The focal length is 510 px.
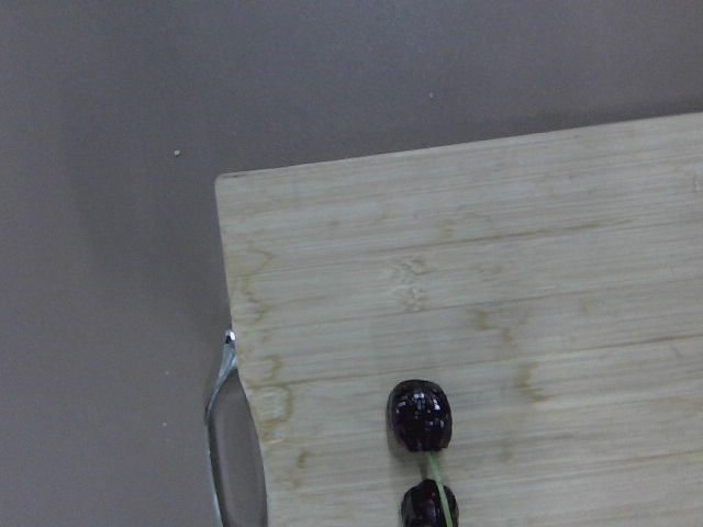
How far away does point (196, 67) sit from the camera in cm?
21.8

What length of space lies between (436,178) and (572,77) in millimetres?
77

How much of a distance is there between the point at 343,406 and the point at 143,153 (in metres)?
0.137

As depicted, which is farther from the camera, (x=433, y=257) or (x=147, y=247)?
(x=147, y=247)

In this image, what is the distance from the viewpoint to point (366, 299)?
200mm

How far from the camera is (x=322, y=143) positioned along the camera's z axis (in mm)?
217

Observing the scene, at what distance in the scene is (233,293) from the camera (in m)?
0.202

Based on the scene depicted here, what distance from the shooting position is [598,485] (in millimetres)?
200

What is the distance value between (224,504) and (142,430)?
0.048m

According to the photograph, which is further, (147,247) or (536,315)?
(147,247)

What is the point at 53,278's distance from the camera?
221 millimetres

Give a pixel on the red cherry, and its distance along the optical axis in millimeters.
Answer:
[420, 415], 189 millimeters

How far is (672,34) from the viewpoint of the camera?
0.214 m

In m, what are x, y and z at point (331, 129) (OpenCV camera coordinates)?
(-0.009, -0.057, 0.217)

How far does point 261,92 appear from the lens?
218mm

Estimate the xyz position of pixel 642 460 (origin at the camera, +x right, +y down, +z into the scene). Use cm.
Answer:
(11.4, 7.8, 20.0)
